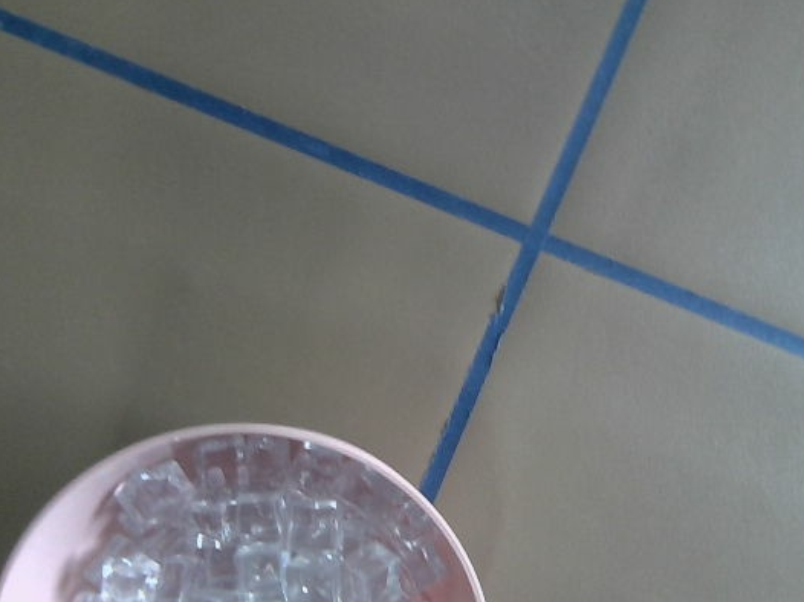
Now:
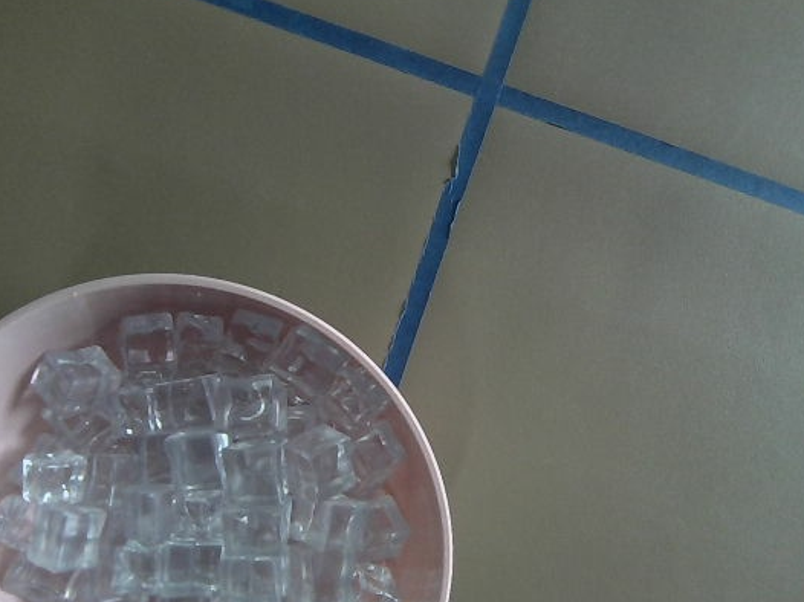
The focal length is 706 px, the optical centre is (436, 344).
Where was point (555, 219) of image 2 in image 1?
[587, 353]
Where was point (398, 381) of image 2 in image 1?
[436, 493]
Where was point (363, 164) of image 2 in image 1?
[417, 295]
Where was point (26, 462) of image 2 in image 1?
[107, 568]
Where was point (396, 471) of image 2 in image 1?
[437, 584]
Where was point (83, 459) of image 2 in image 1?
[156, 565]
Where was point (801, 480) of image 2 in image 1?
[796, 599]
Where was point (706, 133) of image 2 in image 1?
[727, 285]
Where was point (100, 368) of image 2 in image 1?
[177, 486]
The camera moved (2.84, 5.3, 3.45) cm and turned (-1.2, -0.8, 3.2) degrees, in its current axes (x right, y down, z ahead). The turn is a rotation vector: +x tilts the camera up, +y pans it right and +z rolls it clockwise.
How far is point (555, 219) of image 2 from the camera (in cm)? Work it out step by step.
Same point in image 1: (587, 353)
Lens distortion: small
Without the rotation = (587, 353) rotated by (1.2, 0.8, -3.2) degrees = (597, 329)
Shift in y = 329 - 219 = 110 px
Pixels from centre = 329 - 344 = -15 px
Depth = (focal length * move down - pixels from centre * move ahead) / shift = (706 * 5.3 - (-15) * 3.45) / 110 = (3741.8 - (-51.75)) / 110 = 3793.55 / 110 = 34.5 cm
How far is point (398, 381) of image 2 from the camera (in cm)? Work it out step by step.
Same point in image 1: (436, 493)
Lens distortion: small
Without the rotation = (436, 493) rotated by (1.2, 0.8, -3.2) degrees = (454, 477)
Shift in y = 477 - 381 = 96 px
Pixels from centre = 477 - 344 = 133 px
Depth = (focal length * move down - pixels from centre * move ahead) / shift = (706 * 5.3 - 133 * 3.45) / 96 = (3741.8 - 458.85) / 96 = 3282.95 / 96 = 34.2 cm
